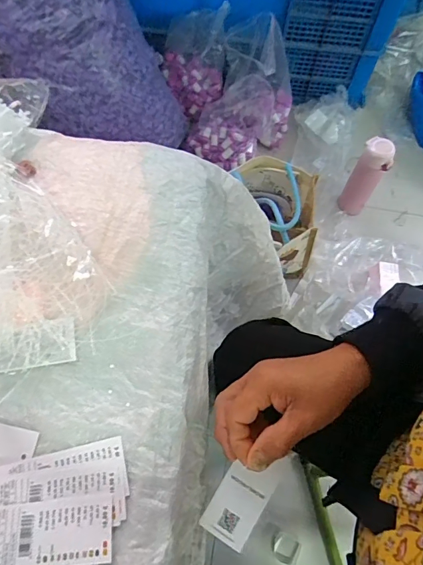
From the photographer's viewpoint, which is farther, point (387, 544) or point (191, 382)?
point (191, 382)

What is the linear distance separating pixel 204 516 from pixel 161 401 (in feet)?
0.42

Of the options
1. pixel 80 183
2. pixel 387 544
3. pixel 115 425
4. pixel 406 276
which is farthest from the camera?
pixel 406 276

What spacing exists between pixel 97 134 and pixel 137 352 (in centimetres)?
64.4

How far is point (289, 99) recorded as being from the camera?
1.07 metres

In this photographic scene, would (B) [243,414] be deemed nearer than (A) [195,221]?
Yes

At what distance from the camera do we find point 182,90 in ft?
3.31

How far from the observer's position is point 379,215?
3.320 ft

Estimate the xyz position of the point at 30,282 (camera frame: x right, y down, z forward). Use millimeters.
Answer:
(-152, 0, 350)

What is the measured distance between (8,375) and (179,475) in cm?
16.4

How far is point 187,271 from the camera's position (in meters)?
0.39

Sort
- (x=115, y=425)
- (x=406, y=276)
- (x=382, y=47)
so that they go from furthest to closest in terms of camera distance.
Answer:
1. (x=382, y=47)
2. (x=406, y=276)
3. (x=115, y=425)

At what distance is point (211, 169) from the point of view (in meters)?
0.45

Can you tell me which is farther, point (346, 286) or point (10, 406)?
point (346, 286)

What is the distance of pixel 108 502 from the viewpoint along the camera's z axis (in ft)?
1.03

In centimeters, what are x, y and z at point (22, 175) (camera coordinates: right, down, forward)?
(-17.1, -9.7, 37.7)

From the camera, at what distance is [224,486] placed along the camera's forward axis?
1.264 ft

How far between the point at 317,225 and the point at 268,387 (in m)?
0.73

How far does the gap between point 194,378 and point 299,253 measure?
0.51m

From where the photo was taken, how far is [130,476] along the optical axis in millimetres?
325

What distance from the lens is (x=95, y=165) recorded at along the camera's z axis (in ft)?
1.35

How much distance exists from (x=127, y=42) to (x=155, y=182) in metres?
0.54

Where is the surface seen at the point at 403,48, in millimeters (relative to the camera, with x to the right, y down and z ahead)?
(523, -637, 1107)
